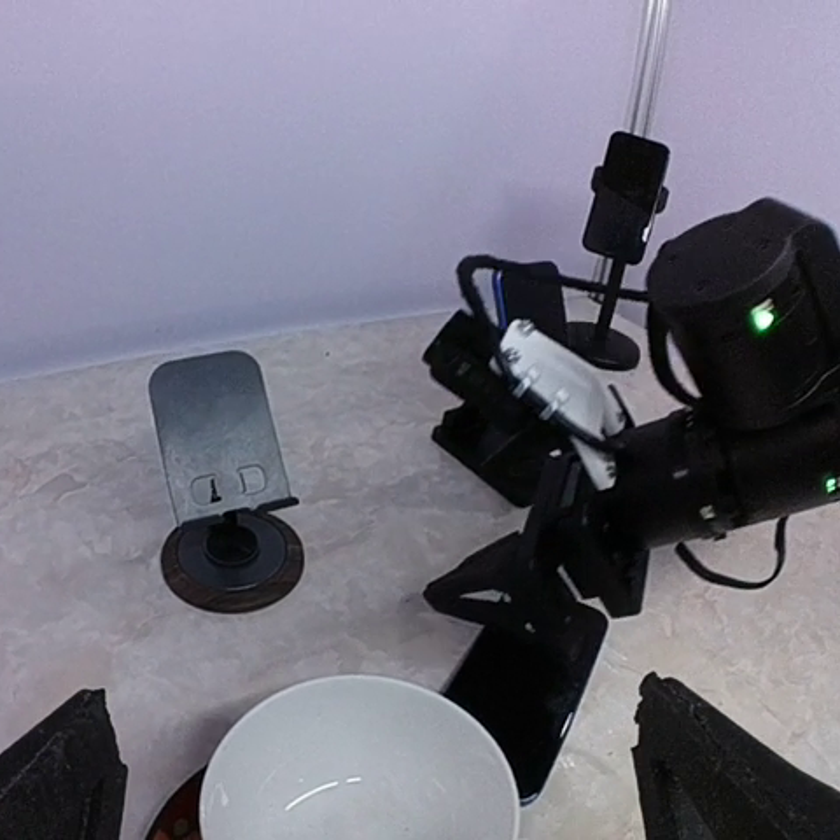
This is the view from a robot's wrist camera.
- In the approach direction, what's the distance between the fingertips and the bowl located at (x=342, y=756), in cm? Use a full sentence.
- Looking down the gripper's axis, the fingertips are behind the bowl by 8.7 centimetres.
- What's the left-right separation from the fingertips to the bowl, in cm? Use a full sentence.
- Seen from the wrist camera, the bowl is offset from the fingertips by 1.2 centimetres left.
- How should the TCP move vertically in its camera image, up or down, to point straight at the bowl? Use a full sentence.
- In this camera frame, the fingers aim at the bowl once they move down.
